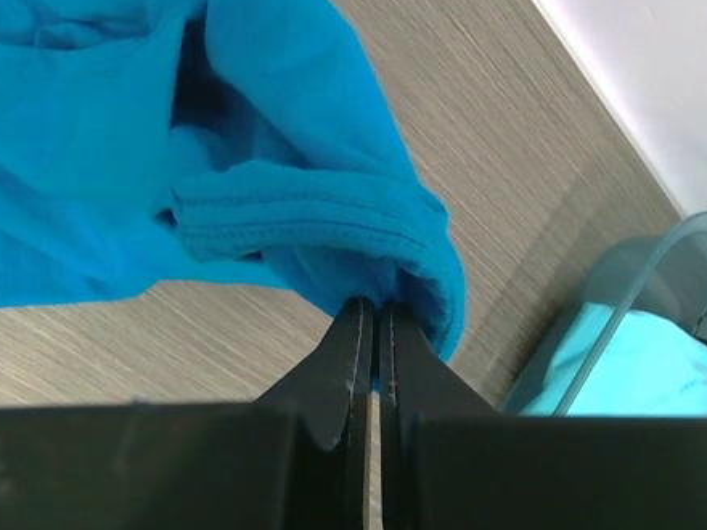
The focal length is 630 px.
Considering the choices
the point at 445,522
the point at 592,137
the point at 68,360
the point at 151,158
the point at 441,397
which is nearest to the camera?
the point at 445,522

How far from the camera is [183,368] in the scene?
33.4cm

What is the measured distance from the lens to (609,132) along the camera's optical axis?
45.7 centimetres

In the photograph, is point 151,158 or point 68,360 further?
point 68,360

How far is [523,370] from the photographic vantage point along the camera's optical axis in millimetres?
447

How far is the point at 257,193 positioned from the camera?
14.9cm

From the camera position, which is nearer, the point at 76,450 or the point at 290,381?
the point at 76,450

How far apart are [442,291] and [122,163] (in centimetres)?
16.3

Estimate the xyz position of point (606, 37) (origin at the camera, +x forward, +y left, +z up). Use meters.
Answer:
(0.414, -0.174, 0.156)

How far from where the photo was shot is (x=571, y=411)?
1.332 feet

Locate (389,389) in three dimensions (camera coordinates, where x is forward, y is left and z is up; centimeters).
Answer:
(9.2, -0.5, -1.8)

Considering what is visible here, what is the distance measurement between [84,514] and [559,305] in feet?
1.49

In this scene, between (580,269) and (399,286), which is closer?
(399,286)

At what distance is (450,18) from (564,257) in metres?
0.19

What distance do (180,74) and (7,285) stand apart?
12.3cm

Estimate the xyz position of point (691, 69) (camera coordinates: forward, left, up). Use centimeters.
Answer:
(39.3, -22.2, 12.8)

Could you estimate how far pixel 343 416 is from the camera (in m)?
0.08

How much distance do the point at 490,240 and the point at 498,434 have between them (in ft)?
1.29

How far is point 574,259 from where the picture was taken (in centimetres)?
45.7

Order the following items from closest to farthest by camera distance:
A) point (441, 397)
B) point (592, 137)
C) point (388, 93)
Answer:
point (441, 397) → point (388, 93) → point (592, 137)

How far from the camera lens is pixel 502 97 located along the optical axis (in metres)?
0.41

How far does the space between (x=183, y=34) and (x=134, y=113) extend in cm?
3.9

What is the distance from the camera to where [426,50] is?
374mm
